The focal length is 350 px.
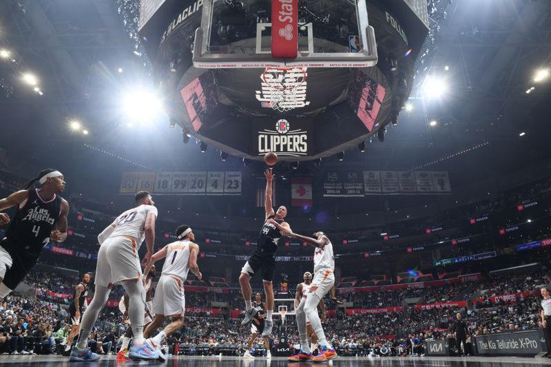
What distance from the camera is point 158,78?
8680 millimetres

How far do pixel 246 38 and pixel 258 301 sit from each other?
290 inches

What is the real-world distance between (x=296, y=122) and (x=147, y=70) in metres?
8.32

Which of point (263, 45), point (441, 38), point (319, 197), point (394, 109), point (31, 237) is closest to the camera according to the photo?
point (31, 237)

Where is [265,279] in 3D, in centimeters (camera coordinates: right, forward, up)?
(-20, 686, -191)

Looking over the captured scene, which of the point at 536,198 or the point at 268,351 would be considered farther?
the point at 536,198

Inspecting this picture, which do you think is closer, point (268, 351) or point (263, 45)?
point (263, 45)

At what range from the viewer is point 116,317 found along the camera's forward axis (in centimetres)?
2728

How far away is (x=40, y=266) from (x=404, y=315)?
103ft

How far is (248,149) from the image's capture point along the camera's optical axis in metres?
9.84

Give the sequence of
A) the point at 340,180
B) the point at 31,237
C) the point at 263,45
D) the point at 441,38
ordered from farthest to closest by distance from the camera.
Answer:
the point at 340,180, the point at 441,38, the point at 263,45, the point at 31,237

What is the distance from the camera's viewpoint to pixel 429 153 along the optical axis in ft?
102

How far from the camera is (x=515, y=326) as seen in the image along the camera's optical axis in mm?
16938

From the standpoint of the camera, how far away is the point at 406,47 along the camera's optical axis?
812 cm

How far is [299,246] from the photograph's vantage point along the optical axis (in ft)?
137

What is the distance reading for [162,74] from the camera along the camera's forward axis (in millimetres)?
8570

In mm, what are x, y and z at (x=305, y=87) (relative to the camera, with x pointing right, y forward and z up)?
(765, 8852, 2446)

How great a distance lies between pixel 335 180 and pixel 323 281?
20633mm

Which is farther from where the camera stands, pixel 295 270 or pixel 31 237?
pixel 295 270

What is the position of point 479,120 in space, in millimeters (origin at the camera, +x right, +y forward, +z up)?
(14363, 24453, 4423)

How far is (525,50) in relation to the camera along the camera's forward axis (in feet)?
56.0

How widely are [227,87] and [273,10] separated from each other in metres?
3.89

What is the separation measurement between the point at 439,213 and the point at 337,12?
3415 cm
